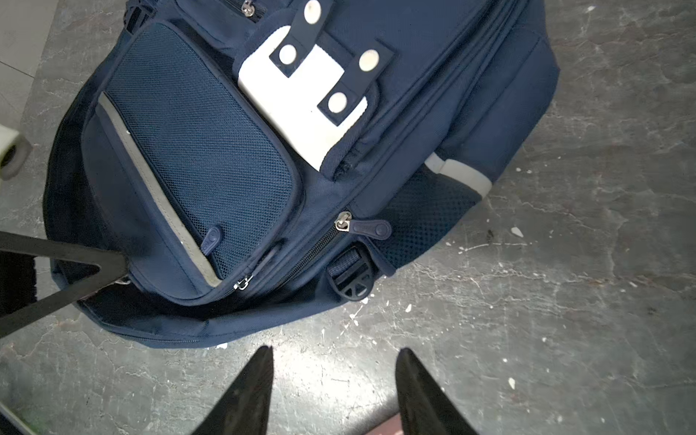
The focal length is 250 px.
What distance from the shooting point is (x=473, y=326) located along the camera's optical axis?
7.94 inches

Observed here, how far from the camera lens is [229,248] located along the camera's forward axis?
18.7cm

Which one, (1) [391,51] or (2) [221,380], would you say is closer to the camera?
(1) [391,51]

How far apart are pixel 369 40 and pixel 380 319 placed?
205 millimetres

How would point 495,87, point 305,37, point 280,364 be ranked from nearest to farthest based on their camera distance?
point 495,87
point 305,37
point 280,364

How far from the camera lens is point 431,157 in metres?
0.177

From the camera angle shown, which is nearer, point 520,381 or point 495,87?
point 495,87

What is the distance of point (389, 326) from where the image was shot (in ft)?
0.707

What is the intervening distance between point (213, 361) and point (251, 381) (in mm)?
230

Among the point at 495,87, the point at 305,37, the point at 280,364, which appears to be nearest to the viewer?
the point at 495,87

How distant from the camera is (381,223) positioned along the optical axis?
6.92 inches

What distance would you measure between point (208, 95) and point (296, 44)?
0.271ft

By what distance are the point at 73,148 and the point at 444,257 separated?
37.2 centimetres

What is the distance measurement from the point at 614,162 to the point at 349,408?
27.5 cm

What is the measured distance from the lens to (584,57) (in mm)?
205

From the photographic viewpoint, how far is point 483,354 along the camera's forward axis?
7.79 inches

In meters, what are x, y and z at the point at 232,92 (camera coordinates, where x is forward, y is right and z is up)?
(0.195, -0.093, 0.094)

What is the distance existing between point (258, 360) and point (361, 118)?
141mm

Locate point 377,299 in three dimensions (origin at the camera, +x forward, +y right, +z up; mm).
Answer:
(220, 25, -67)

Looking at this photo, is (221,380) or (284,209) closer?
(284,209)

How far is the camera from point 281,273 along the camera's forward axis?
191 mm

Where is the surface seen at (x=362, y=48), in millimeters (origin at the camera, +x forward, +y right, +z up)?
(177, 10, 113)

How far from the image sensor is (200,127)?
0.669ft
